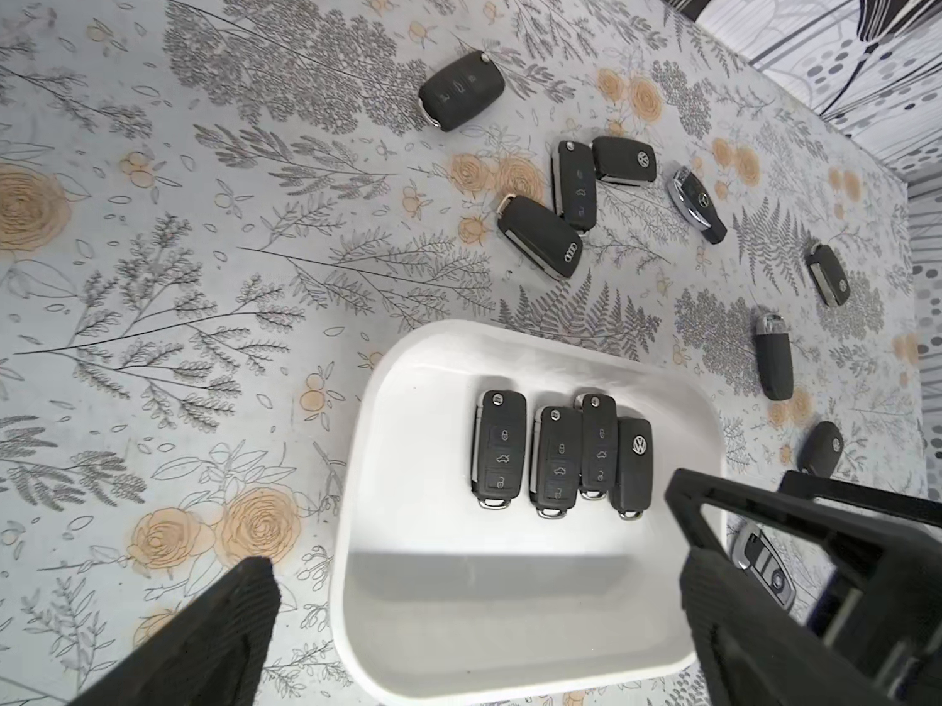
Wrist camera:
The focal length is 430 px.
In the plane at right angles to the fingers, the tool must move to align with the Audi fob located at <542, 236> by 50 mm to the right and 9 mm up.
The remaining forward travel before the fingers are even with the Audi fob located at <542, 236> is 235 mm.
